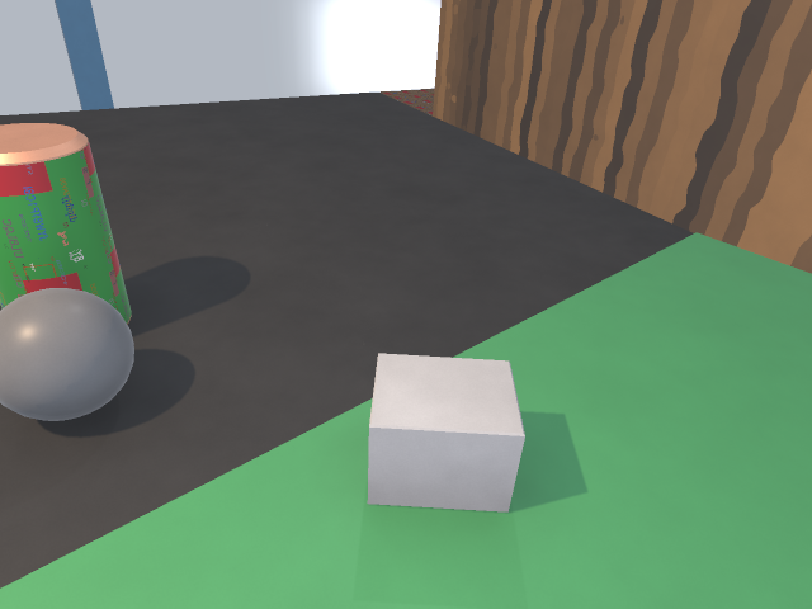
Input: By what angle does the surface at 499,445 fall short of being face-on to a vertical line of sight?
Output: about 90 deg
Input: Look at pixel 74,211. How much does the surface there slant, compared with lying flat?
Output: about 90 deg
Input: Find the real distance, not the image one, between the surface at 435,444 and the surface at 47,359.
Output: about 0.179 m
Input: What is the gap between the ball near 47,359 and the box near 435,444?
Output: about 0.128 m
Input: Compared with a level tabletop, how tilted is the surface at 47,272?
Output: about 90 deg
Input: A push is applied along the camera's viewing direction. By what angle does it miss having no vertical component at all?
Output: about 32 deg
